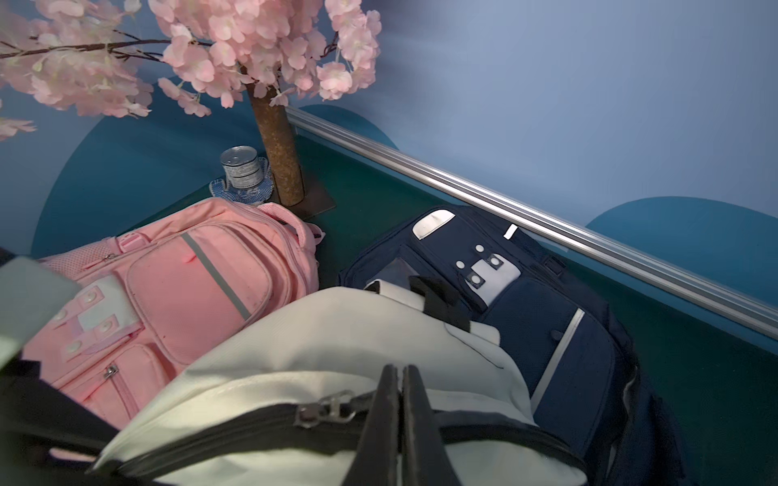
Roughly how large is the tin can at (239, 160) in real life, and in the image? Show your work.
Actual span ≈ 9.8 cm
Edge pixels: (235, 146), (249, 188)
Span in pixels = √((249 − 235)² + (188 − 146)²) = 44 px
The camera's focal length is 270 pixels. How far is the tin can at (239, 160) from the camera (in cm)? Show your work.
Depth = focal length × actual span ÷ span in pixels = 270 × 9.8 ÷ 44 = 60.1 cm
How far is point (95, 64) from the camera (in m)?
0.291
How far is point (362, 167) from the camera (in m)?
0.735
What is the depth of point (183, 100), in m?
0.400
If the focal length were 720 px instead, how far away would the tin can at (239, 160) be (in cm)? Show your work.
Depth = focal length × actual span ÷ span in pixels = 720 × 9.8 ÷ 44 = 160.4 cm
